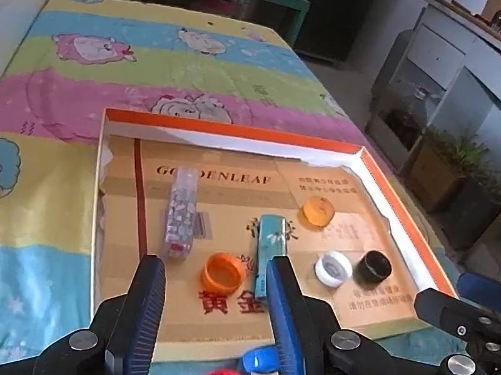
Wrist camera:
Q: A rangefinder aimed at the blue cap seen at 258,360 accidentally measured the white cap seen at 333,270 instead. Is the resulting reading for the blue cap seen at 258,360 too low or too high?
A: Too high
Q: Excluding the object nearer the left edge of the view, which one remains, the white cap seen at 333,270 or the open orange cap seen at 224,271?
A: The white cap
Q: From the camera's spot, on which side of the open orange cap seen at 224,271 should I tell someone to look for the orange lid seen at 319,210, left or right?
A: Right
